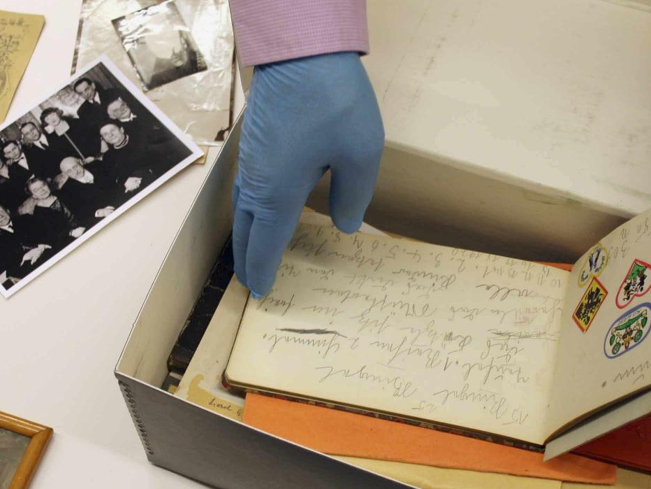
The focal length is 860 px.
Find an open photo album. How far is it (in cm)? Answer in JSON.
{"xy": [519, 318], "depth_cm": 54.6}
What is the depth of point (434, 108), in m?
0.554
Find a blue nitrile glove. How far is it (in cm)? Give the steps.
Pixel: (301, 154)
Edge pixels: (248, 286), (344, 52)
Size in the image = √((344 − 248)² + (286 − 52)²) = 253 px
Physical size ≈ 14.3 cm
Distance = focal length × physical size ÷ size in the image = 860 × 14.3 ÷ 253 = 48.6 cm
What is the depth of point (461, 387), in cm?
52.1
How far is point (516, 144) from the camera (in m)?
0.541
